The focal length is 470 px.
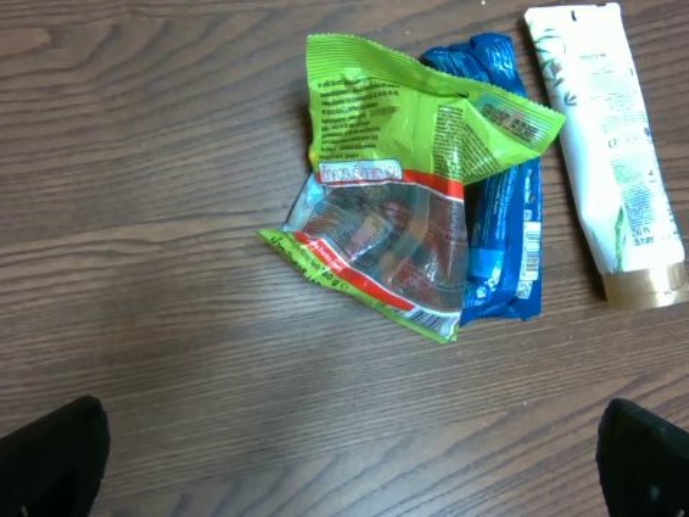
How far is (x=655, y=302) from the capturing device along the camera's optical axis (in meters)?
0.29

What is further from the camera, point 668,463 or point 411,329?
point 411,329

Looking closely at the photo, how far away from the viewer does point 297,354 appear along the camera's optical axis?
0.954ft

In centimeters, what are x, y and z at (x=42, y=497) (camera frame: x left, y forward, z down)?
(5.1, 7.8, 4.0)

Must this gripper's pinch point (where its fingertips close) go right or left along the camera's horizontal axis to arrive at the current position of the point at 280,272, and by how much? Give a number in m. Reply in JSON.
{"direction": "left", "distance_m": 0.039}

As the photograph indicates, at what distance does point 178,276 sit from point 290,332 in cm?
7.6

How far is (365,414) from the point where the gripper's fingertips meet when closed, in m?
0.21

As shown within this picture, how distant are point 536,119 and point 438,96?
52 mm

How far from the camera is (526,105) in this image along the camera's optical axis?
0.788ft

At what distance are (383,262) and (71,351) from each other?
18.8 cm

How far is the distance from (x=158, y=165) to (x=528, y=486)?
319mm

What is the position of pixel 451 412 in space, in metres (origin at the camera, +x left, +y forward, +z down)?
(-0.071, 0.306, 0.102)

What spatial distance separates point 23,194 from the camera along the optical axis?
0.27m

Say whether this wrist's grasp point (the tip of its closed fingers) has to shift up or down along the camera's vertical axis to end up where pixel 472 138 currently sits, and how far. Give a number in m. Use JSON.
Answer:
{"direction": "up", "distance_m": 0.098}

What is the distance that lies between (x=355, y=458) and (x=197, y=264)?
0.513 feet

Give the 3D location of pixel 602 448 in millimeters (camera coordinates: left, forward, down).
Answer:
(-48, 86, 35)

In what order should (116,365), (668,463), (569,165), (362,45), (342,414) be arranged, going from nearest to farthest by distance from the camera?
(668,463)
(362,45)
(116,365)
(342,414)
(569,165)

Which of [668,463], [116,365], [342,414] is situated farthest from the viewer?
[342,414]

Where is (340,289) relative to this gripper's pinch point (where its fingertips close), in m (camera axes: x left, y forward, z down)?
(0.001, 0.176, -0.016)

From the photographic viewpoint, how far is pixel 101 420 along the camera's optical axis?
9.4cm

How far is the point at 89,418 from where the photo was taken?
89 mm

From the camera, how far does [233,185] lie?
288 mm

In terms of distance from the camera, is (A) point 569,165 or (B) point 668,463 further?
(A) point 569,165

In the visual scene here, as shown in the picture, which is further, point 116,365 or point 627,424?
point 116,365

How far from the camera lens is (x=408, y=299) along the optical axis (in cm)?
26.4

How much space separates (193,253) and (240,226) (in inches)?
1.29

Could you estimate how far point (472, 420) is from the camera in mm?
309
